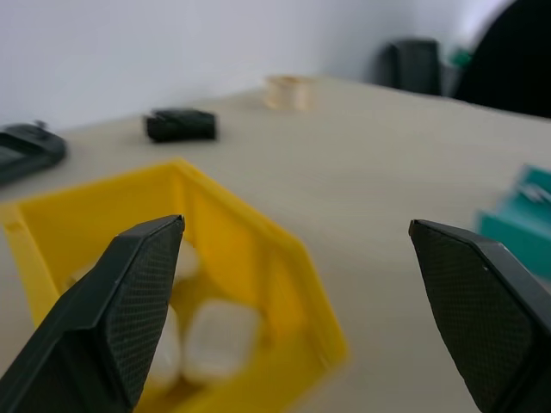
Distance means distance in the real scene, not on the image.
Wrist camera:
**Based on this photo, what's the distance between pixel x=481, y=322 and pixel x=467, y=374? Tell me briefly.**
The distance is about 1.4 cm.

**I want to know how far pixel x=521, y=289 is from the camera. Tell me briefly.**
Its depth is about 6.1 cm.

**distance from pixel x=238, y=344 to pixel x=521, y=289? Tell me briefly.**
Straight line: 15.1 cm.

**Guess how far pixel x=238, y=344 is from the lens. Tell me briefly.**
It's roughly 18.4 cm from the lens.

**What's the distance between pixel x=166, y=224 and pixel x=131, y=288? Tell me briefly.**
It's about 2.6 cm.

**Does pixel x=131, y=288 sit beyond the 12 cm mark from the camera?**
No.

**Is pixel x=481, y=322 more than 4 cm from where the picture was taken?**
Yes.

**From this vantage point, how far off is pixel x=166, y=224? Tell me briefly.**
Close to 8.8 cm.

